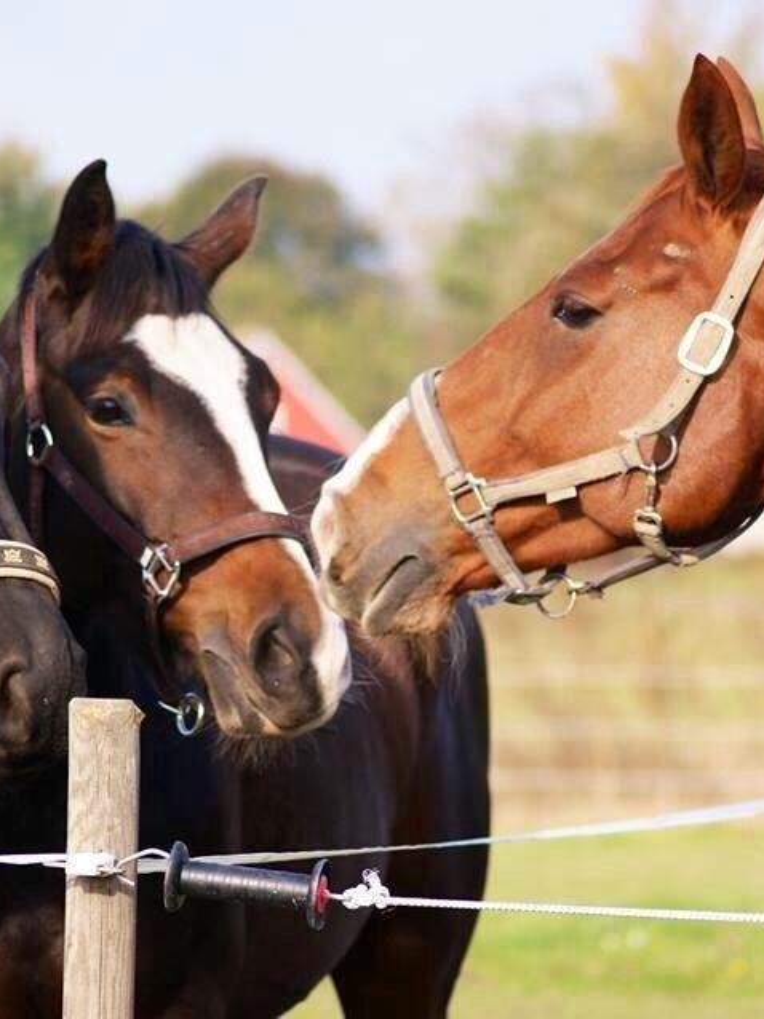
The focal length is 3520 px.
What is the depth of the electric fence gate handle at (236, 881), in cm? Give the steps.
Opposite edges: (164, 875), (330, 896)
Actual size ~ 27.9 cm
Size in the image = sqrt((330 - 164)**2 + (896 - 875)**2) = 167 px
Depth = focal length * actual size / size in the image = 3520 * 27.9 / 167 = 588.1 cm
